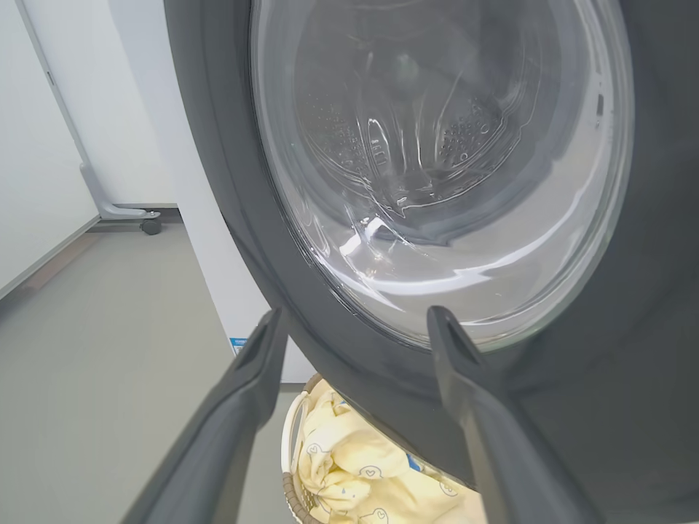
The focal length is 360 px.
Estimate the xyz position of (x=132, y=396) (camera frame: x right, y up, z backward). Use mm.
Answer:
(-404, -251, -642)

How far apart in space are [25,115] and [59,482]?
36.29 inches

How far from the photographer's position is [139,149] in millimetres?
1104

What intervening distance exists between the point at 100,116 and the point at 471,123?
1115 mm

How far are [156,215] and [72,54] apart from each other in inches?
19.84

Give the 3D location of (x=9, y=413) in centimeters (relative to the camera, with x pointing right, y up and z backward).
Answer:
(-63.2, -28.0, -61.9)

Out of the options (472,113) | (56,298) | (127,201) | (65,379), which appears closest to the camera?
(472,113)

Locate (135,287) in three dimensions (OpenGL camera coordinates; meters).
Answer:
(-0.572, -0.071, -0.942)

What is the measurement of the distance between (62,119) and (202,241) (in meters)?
0.947

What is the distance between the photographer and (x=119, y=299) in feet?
2.955

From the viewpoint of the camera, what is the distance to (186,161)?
1.343ft

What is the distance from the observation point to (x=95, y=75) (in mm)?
987

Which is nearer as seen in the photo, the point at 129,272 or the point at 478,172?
the point at 478,172

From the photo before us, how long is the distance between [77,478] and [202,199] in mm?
483

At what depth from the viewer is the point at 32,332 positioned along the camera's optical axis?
0.807 meters

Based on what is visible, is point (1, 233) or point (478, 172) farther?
point (1, 233)

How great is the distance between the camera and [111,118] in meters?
1.054

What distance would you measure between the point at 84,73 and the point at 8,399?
86.3 centimetres

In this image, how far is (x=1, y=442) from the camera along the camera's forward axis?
57.0cm

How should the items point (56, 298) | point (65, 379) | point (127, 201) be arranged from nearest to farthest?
point (65, 379) < point (56, 298) < point (127, 201)

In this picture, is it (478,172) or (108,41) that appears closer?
(478,172)

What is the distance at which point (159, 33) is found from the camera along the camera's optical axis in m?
0.341

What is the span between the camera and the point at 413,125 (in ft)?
1.383
